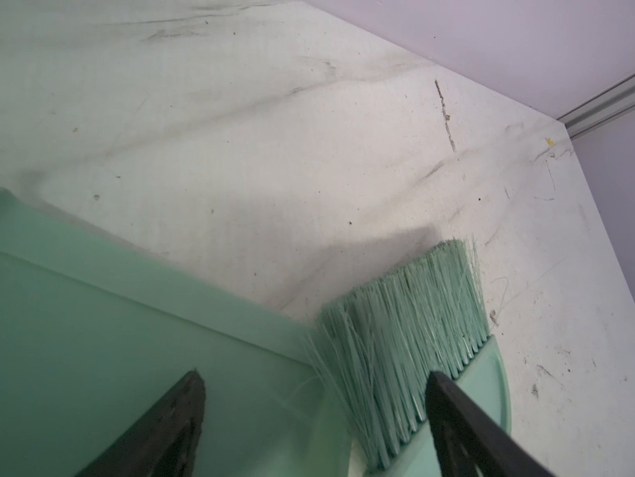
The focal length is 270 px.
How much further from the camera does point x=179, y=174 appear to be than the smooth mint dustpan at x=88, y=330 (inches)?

1.1

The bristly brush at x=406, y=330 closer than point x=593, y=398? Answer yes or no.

Yes.

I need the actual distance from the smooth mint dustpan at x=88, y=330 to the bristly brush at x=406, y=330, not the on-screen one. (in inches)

5.0

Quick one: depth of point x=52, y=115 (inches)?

4.1

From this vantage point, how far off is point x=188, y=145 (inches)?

5.0

